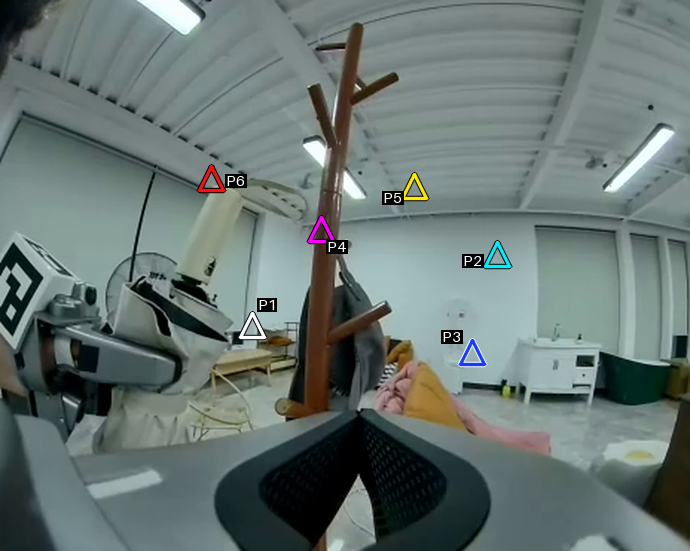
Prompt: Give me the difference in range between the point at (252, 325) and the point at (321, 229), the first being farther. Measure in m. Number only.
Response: 3.14

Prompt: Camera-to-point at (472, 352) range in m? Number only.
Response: 2.72

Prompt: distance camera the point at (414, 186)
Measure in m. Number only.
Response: 2.99

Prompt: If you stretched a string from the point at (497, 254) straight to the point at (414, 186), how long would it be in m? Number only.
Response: 1.55

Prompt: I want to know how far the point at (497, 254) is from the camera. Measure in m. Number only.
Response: 2.83

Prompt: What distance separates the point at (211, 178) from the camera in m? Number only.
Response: 2.70

